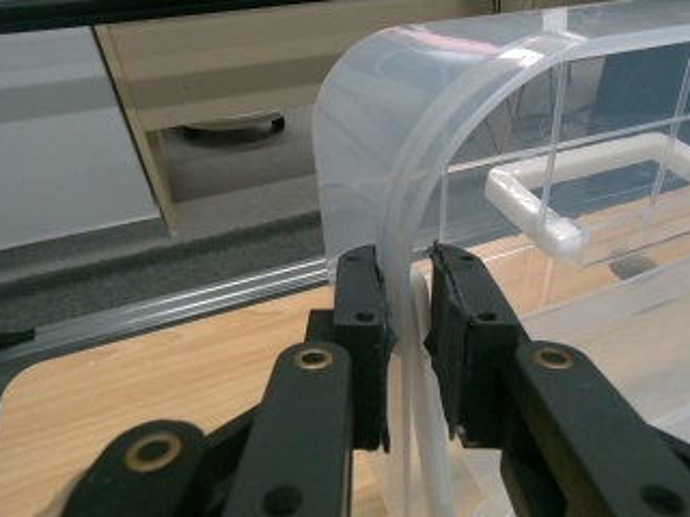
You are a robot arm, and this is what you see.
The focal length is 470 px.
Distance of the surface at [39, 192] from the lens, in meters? Roughly 1.208m.
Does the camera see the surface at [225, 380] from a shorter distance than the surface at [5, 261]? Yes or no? Yes.
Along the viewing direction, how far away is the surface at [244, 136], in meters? Roughly 1.831m.
